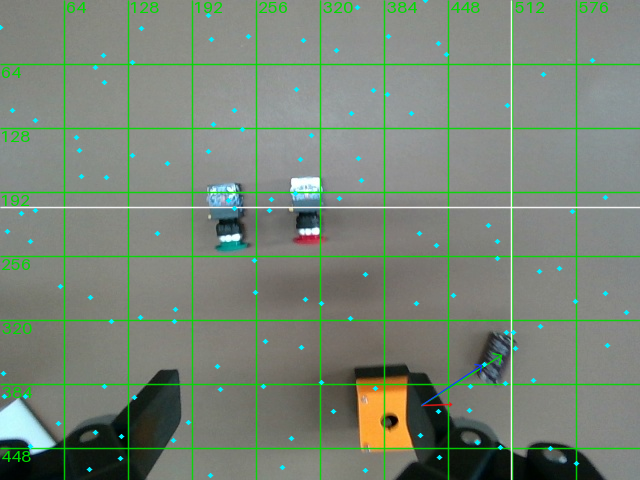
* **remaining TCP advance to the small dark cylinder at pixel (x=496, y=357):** 310 millimetres.
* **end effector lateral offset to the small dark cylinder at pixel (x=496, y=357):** Right: 235 millimetres.
